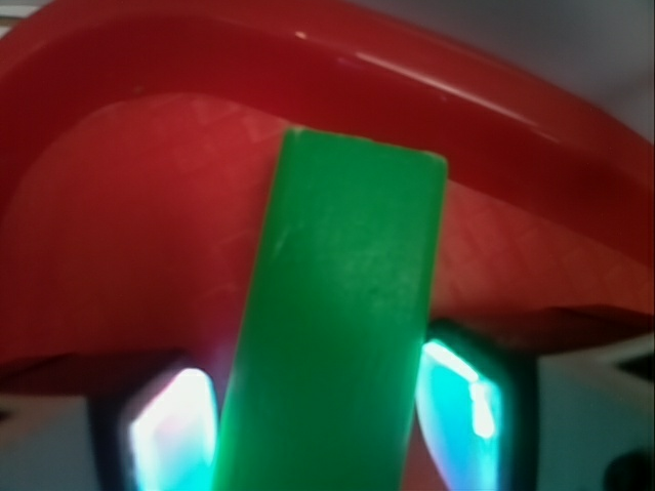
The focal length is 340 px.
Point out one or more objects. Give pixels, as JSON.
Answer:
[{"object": "small solid green rectangular block", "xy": [338, 327]}]

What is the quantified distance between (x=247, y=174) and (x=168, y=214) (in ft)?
0.074

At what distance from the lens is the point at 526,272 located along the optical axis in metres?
0.090

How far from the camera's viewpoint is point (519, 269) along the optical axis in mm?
89

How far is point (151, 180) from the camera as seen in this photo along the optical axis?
84mm

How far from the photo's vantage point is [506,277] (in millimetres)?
89

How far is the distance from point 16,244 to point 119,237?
28 millimetres

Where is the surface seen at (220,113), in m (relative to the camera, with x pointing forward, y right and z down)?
(0.087, -0.028, -0.035)

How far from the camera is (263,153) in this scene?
0.087 m

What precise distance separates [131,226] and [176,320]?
27mm

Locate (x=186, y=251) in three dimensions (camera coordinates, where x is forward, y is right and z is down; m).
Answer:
(0.083, -0.035, 0.002)

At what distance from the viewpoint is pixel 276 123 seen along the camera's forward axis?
88 mm

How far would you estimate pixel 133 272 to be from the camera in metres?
0.081

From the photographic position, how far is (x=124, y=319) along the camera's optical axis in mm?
80
